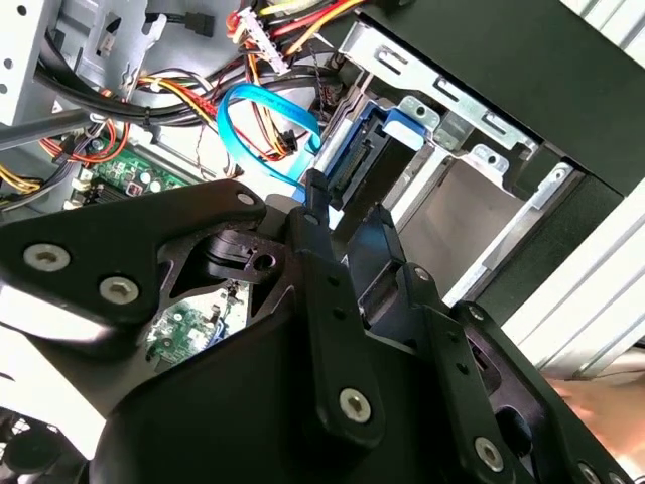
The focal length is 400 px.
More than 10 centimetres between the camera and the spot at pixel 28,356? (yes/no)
no

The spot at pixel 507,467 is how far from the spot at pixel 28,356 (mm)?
82 millimetres

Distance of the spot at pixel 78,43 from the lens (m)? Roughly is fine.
0.28 metres

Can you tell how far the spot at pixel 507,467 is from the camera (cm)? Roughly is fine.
7 centimetres

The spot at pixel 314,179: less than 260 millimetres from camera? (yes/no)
yes

